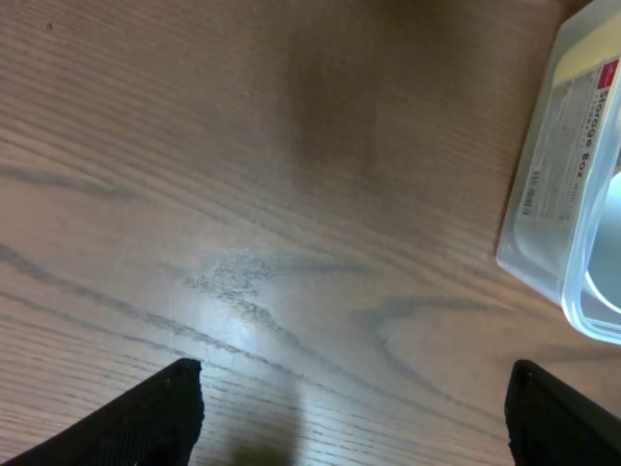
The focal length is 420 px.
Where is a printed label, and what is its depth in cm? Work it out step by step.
Position in the image: (566, 146)
Opposite edges: (547, 218), (585, 73)
Span in the image = sqrt((585 - 547)**2 + (218 - 73)**2) = 150 px
Actual span ~ 7.4 cm
Depth = focal length * actual span / span in the image = 420 * 7.4 / 150 = 20.7 cm
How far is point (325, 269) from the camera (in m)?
0.267
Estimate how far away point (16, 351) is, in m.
0.253
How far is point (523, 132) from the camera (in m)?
0.269
